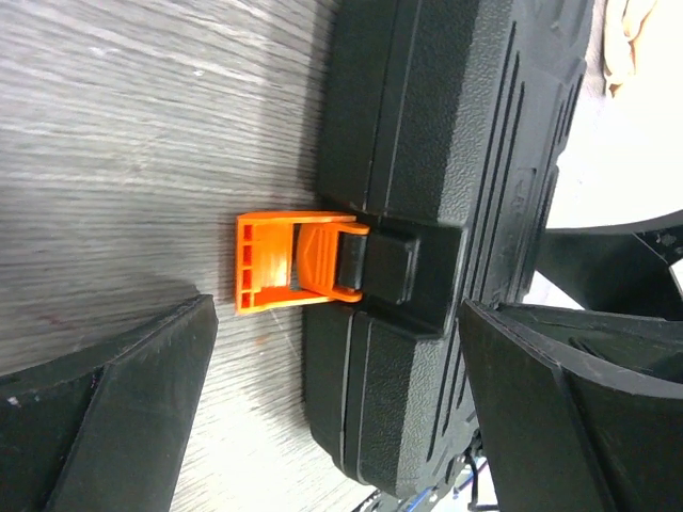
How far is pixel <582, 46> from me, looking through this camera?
About 19.6 cm
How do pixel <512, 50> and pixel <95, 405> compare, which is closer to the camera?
Pixel <95, 405>
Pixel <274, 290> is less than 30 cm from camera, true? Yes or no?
Yes
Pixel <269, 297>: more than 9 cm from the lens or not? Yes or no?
Yes
